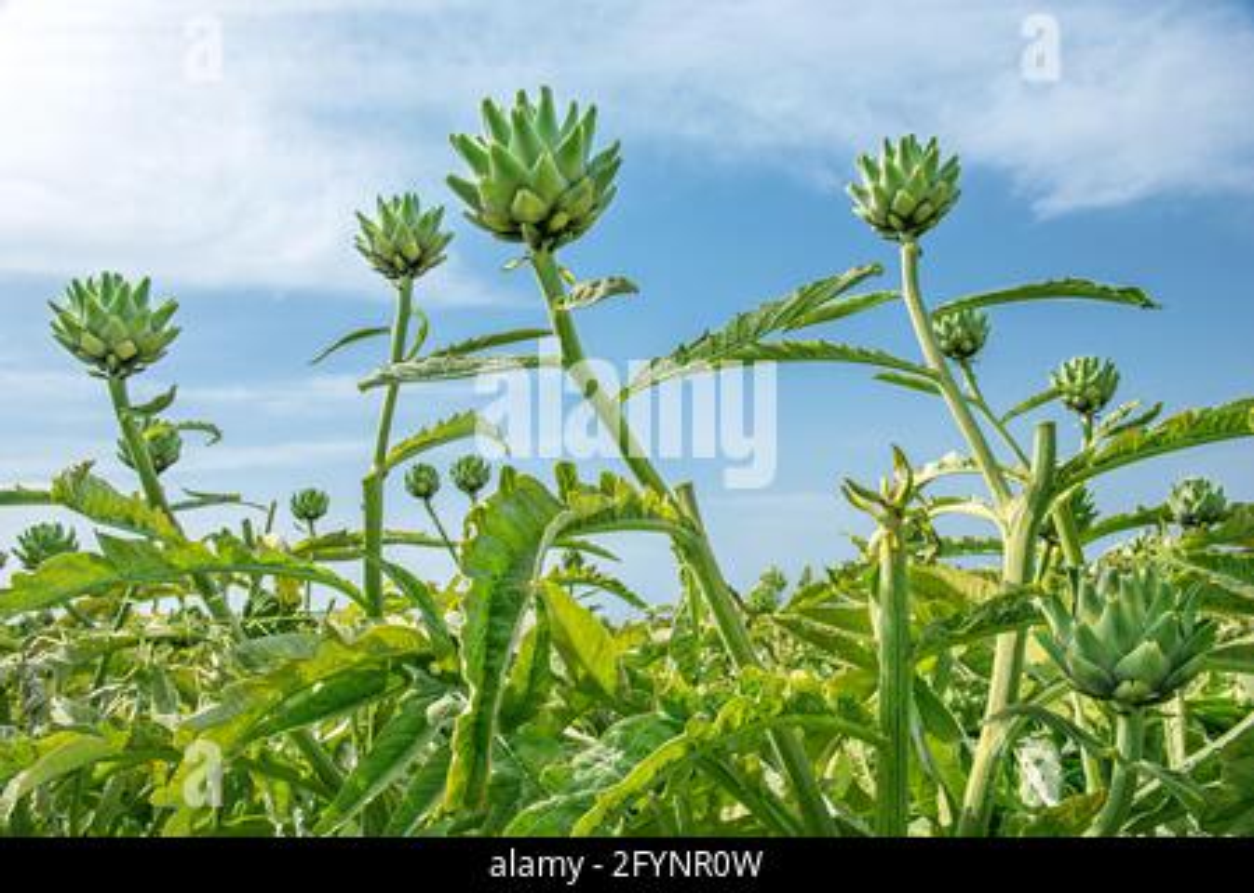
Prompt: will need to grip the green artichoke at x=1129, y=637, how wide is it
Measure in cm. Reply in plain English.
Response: That'd be about 10 cm.

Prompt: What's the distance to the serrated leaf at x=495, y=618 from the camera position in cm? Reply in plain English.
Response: Estimated at 121 cm.

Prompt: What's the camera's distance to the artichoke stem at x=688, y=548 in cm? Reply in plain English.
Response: Estimated at 131 cm.

